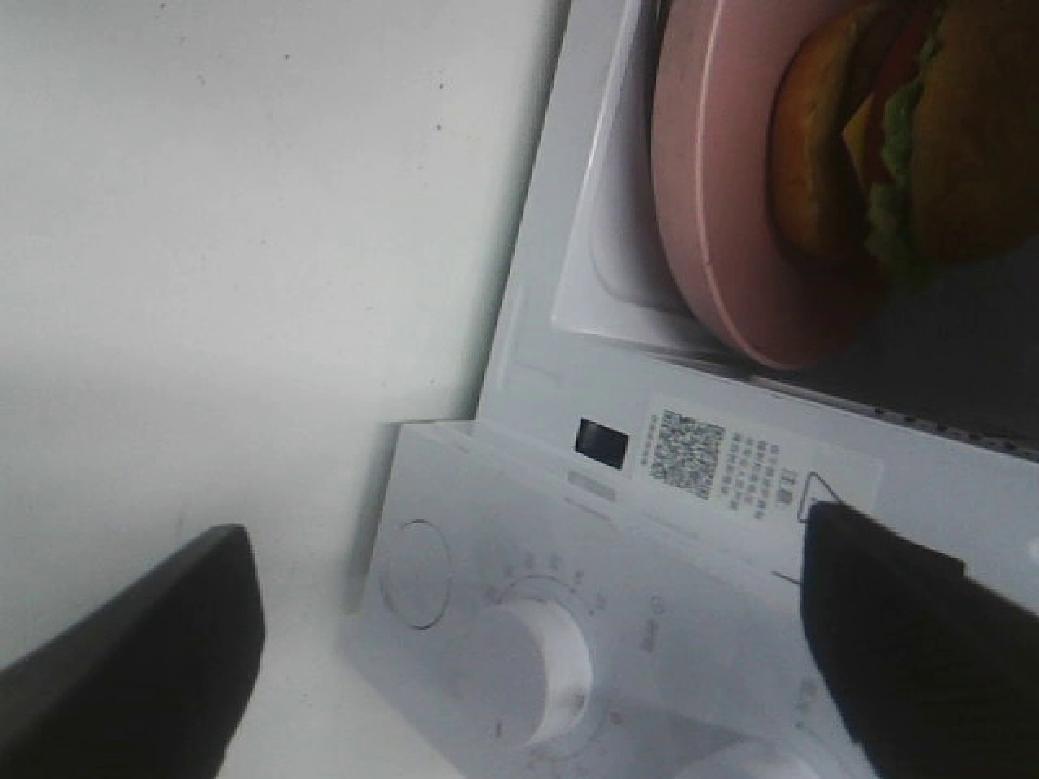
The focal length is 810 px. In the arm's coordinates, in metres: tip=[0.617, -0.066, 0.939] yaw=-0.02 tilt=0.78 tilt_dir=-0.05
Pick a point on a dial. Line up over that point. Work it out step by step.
Dial: pixel (543, 656)
Spot straight below the gripper: (94, 310)
Offset right in the image ≈ 0.055 m
Offset up in the image ≈ -0.078 m
Image right, in the arm's axes = (cos(yaw), sin(yaw)) = (cos(-0.02), sin(-0.02)) = (1.000, -0.020)
Image up, in the arm's axes = (-sin(yaw), cos(yaw)) = (0.020, 1.000)
Move = offset right · image right + offset up · image up = 0.055 · (1.000, -0.020) + (-0.078) · (0.020, 1.000) = (0.053, -0.079) m
New position = tip + move = (0.617, -0.066) + (0.053, -0.079) = (0.670, -0.145) m
Distance to move = √(0.053² + (-0.079)²) = 0.095 m
Lined up to begin with (within 0.02 m)? 0.095 ≥ 0.02, so no
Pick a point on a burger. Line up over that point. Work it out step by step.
Burger: pixel (909, 146)
Spot straight below the gripper: (94, 310)
Offset right in the image ≈ 0.236 m
Offset up in the image ≈ 0.037 m
Image right, in the arm's axes = (cos(yaw), sin(yaw)) = (cos(-0.02), sin(-0.02)) = (1.000, -0.020)
Image up, in the arm's axes = (-sin(yaw), cos(yaw)) = (0.020, 1.000)
Move = offset right · image right + offset up · image up = 0.236 · (1.000, -0.020) + 0.037 · (0.020, 1.000) = (0.237, 0.032) m
New position = tip + move = (0.617, -0.066) + (0.237, 0.032) = (0.854, -0.034) m
Distance to move = √(0.237² + 0.032²) = 0.239 m
Lined up to begin with (within 0.02 m)? 0.239 ≥ 0.02, so no
